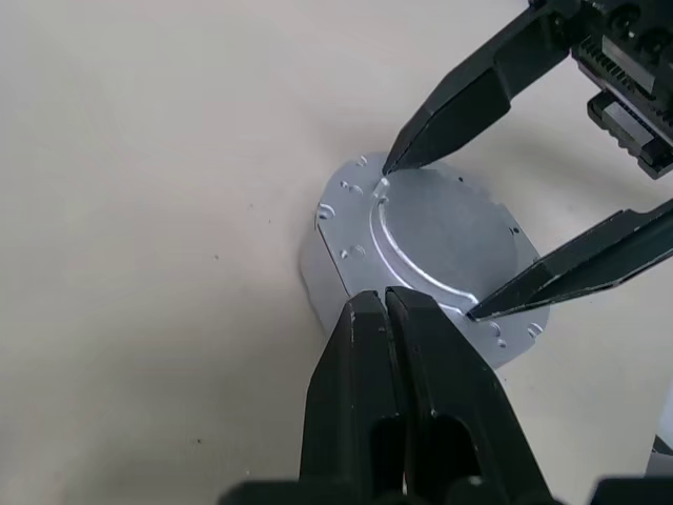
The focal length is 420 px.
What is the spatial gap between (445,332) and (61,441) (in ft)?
0.346

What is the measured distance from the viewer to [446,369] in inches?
2.62

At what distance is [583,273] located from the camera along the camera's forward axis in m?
0.115

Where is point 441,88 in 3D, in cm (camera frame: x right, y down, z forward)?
(3.6, -5.8, 14.3)

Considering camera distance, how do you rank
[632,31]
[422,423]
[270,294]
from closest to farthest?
[422,423], [632,31], [270,294]

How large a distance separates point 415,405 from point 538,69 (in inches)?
5.33

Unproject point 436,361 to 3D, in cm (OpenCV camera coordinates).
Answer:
(1.6, 1.7, 6.8)

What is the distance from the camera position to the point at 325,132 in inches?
8.31

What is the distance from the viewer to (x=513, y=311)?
13.3 centimetres

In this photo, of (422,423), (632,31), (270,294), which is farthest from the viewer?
(270,294)

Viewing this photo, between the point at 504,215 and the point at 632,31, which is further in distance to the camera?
the point at 504,215

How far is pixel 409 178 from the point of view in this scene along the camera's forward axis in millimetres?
160

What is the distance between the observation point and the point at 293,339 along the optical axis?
14.7 cm

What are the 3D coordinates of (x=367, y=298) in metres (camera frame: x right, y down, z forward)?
(0.007, 0.009, 0.091)

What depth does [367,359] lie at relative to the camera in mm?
69

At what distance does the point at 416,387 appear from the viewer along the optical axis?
0.209 feet

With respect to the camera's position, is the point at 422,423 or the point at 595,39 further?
the point at 595,39

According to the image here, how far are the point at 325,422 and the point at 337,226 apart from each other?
0.279 feet

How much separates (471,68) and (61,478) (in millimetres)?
171

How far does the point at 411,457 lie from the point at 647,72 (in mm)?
124

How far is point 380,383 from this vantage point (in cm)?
6.5

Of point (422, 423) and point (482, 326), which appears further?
point (482, 326)
